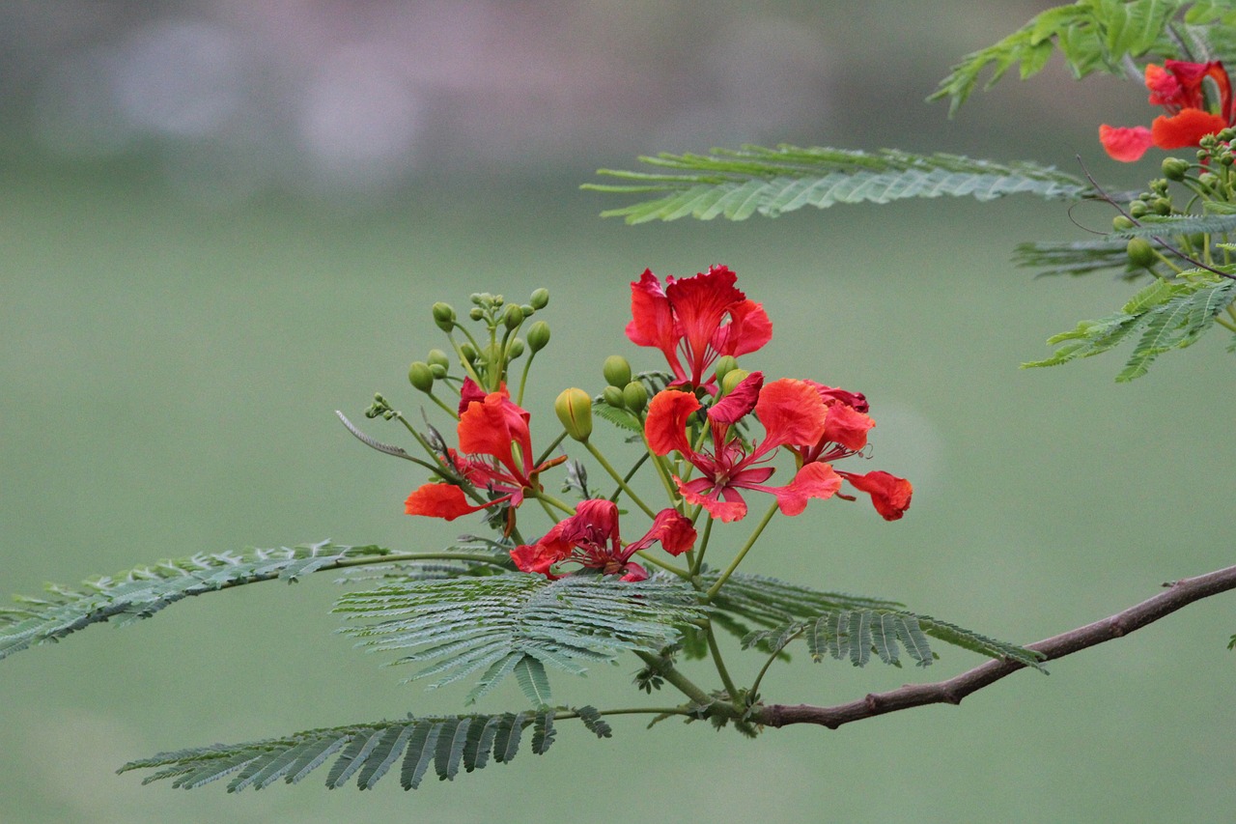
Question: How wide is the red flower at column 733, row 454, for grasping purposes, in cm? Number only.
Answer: 8.8

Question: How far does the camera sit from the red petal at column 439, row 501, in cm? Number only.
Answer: 87.9

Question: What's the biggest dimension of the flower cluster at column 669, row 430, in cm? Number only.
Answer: 22.7

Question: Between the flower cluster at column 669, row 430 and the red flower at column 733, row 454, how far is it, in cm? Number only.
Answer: 4.9

